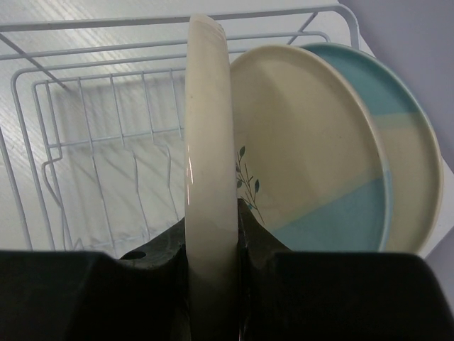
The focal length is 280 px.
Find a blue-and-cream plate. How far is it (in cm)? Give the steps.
Pixel: (411, 142)
Endpoints: (351, 49), (428, 232)
Size in the image = √((428 − 351)² + (232 − 49)²) = 199 px
True size ≈ 13.0 cm
Depth = focal length × true size ÷ size in the image = 280 × 13.0 ÷ 199 = 18.3 cm
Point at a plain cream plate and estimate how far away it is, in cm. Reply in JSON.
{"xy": [209, 178], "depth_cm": 8.7}
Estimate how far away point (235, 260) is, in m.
0.09
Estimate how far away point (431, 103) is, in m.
0.36
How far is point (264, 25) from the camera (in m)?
0.33
